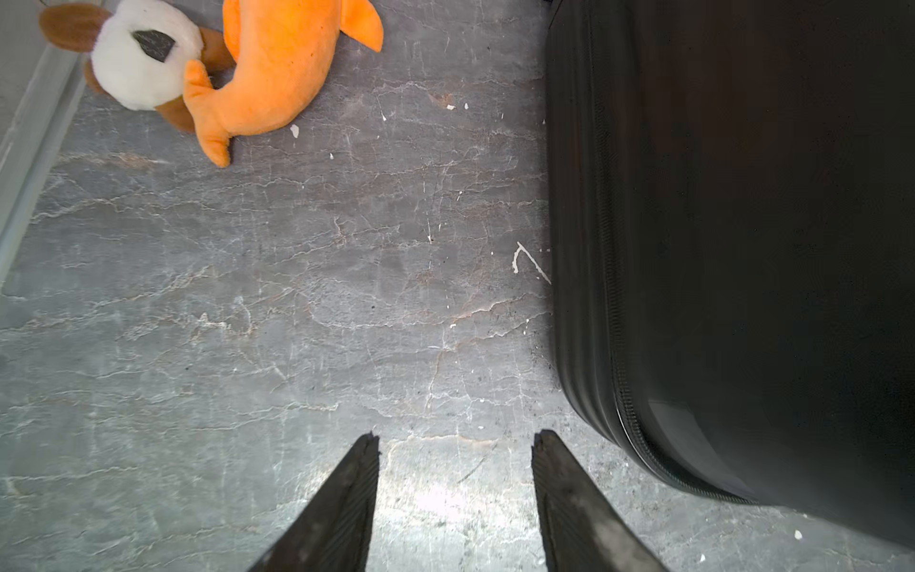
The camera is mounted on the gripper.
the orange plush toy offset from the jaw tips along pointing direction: 19.1 cm
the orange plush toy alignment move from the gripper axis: left: 11.5 cm, up: 12.6 cm
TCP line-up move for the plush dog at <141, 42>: left: 20.9 cm, up: 12.2 cm
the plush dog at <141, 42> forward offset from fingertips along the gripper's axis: 19.3 cm
